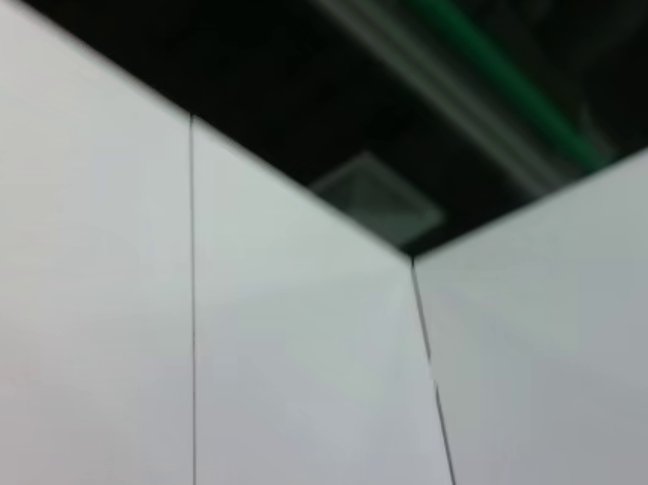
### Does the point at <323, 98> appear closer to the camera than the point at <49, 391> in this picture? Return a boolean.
false

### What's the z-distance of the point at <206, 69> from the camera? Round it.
roughly 291 cm

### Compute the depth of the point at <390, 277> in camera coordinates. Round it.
roughly 123 cm

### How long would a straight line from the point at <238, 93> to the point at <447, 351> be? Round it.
roughly 198 cm

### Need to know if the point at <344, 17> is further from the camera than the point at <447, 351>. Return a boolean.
true

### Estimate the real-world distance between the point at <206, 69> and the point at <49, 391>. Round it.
roughly 231 cm

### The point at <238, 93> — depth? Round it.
roughly 302 cm

